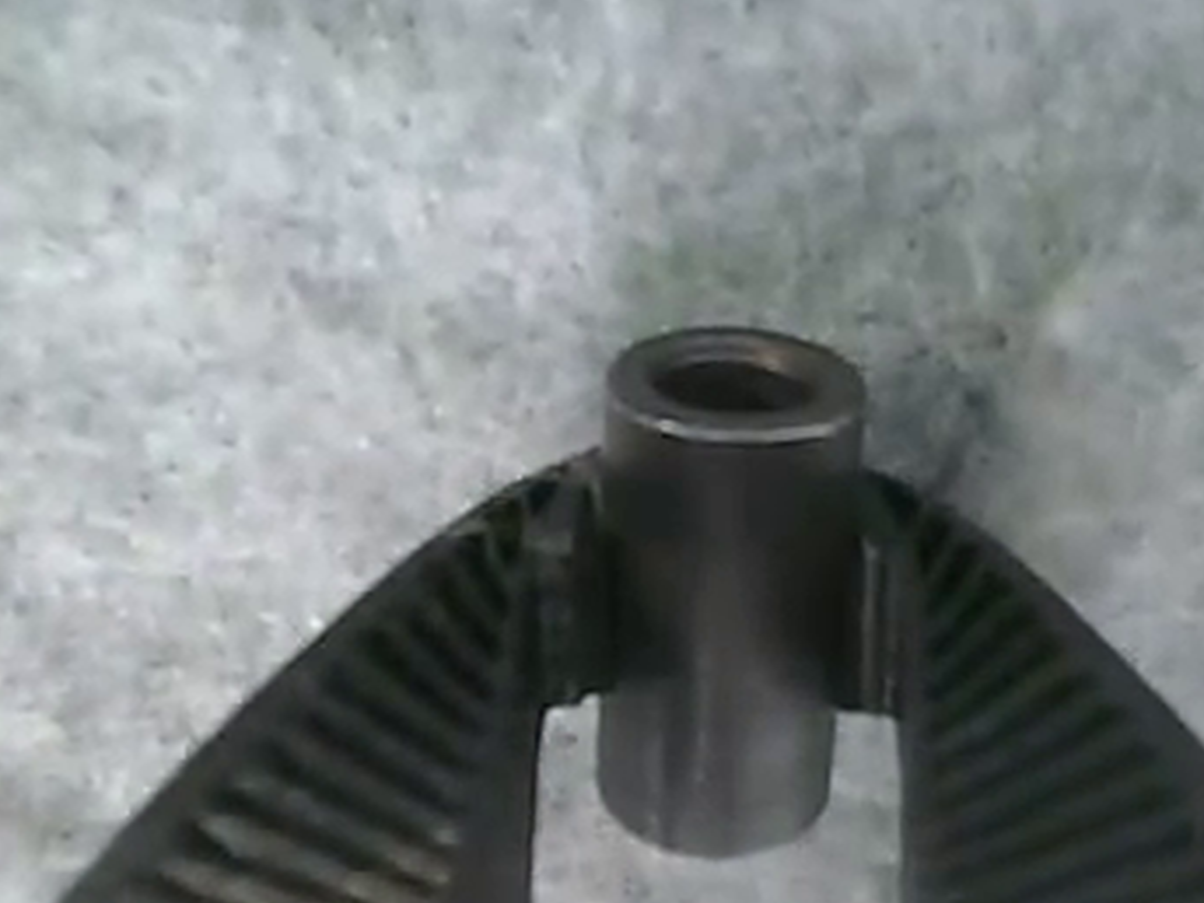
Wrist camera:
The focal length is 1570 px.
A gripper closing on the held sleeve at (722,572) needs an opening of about 2 cm.
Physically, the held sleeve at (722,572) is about 4 cm in length.
